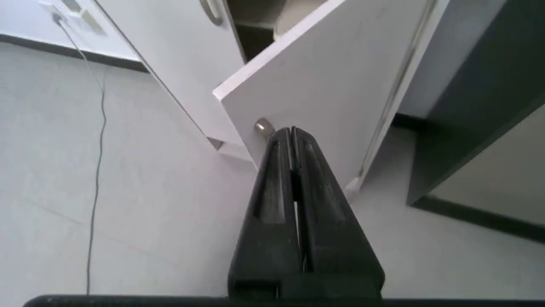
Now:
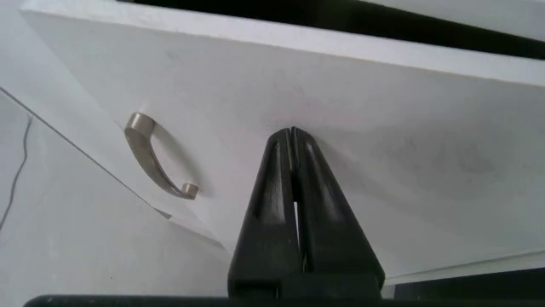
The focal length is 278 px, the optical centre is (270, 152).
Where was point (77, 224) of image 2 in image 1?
[153, 158]
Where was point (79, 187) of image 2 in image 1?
[151, 131]
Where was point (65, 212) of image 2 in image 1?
[143, 150]
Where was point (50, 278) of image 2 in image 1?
[141, 195]
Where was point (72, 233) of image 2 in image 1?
[151, 164]
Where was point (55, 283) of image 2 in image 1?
[145, 198]
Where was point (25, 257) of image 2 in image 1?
[121, 183]
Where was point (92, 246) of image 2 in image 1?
[166, 172]
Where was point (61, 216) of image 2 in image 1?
[141, 153]
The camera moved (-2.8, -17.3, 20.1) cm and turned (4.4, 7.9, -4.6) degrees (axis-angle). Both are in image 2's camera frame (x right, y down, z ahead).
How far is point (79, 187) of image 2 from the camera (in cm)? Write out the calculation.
Match in image 1: (151, 131)
Lens distortion: small
With the camera's turn undone = (151, 131) rotated by (-4.4, -7.9, 4.6) degrees = (105, 140)
Disparity in y = 140 - 187 = -47 px
Pixels from centre = 140 - 152 = -12 px
Depth = (focal length · move down - pixels from centre · move ahead) / disparity = (278 · (-17.3) - (-12) · 20.1) / (-47) = (-4809.4 - (-241.2)) / (-47) = -4568.2 / (-47) = 97.2 cm
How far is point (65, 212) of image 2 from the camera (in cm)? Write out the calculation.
Match in image 1: (143, 150)
Lens distortion: small
With the camera's turn undone = (143, 150) rotated by (-4.4, -7.9, 4.6) degrees = (93, 159)
Disparity in y = 159 - 212 = -53 px
Pixels from centre = 159 - 152 = 7 px
Depth = (focal length · move down - pixels from centre · move ahead) / disparity = (278 · (-17.3) - 7 · 20.1) / (-53) = (-4809.4 - 140.7) / (-53) = -4950.1 / (-53) = 93.4 cm
